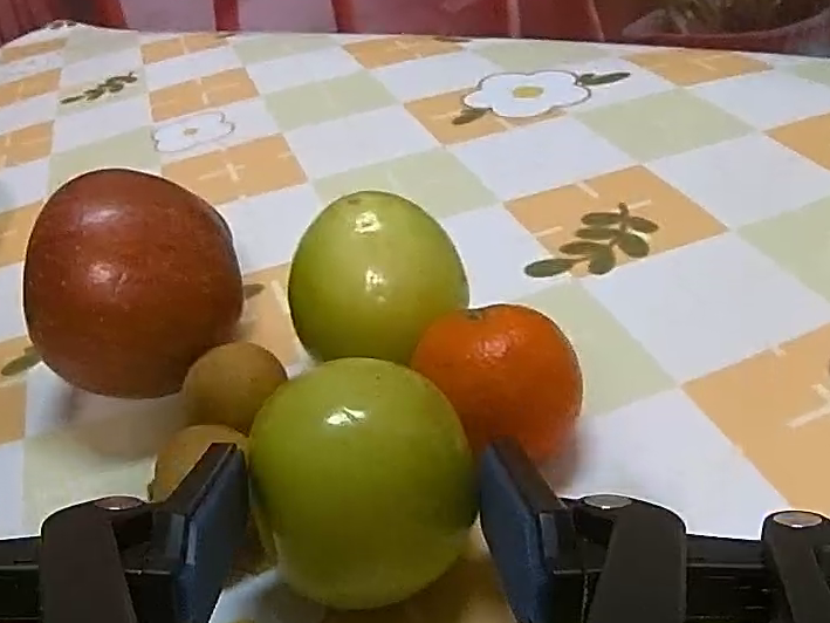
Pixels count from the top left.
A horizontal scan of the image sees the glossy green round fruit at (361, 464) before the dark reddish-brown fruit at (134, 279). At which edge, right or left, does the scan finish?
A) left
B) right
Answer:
A)
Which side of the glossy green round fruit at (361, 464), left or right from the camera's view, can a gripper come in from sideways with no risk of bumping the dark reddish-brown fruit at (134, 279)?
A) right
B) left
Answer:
A)
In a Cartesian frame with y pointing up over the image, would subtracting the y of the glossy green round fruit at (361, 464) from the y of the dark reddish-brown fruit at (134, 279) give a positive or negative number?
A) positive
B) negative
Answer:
A)
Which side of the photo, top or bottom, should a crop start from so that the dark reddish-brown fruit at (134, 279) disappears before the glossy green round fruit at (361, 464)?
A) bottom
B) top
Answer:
B)
